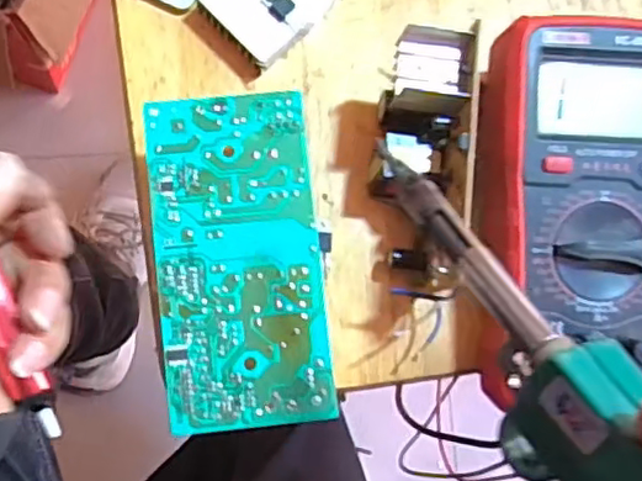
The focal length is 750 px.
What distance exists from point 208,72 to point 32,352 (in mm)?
171

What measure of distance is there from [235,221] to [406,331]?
0.341 ft

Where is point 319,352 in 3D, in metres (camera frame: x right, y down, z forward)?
(-0.001, 0.049, 0.323)

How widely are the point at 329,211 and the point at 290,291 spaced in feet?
0.219

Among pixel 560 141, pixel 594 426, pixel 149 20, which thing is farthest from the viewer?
pixel 149 20

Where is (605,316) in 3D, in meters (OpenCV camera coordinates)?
(0.128, 0.035, 0.345)

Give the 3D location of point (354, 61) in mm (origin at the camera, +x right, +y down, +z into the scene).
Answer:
(16, -92, 396)

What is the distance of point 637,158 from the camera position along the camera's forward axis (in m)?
0.350

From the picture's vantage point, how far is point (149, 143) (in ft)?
1.090

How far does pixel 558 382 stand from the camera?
202mm

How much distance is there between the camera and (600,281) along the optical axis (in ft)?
1.138

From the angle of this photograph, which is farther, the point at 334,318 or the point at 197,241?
the point at 334,318

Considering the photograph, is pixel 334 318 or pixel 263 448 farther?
pixel 263 448

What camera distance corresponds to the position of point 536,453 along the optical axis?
21.9 centimetres

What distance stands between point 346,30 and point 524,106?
107 mm

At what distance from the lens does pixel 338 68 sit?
1.292ft

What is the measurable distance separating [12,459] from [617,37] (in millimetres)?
368

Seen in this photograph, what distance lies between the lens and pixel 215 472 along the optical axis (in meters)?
0.657

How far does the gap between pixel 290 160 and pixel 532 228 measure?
0.113 meters

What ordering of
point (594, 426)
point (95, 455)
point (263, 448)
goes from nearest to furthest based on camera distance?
1. point (594, 426)
2. point (263, 448)
3. point (95, 455)

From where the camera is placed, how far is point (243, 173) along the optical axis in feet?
1.096

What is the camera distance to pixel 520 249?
0.342 meters

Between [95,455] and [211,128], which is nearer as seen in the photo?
[211,128]
